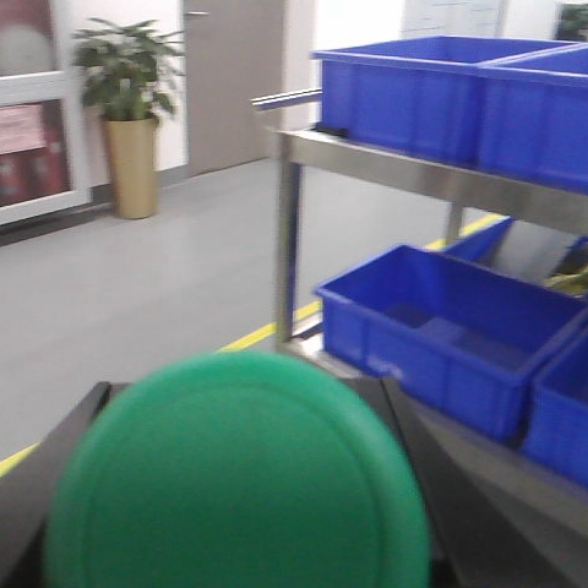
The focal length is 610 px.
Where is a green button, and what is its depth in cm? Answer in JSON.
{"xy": [235, 490], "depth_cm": 7.3}
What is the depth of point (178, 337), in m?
2.238
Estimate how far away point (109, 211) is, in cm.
350.8
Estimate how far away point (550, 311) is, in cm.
130.9
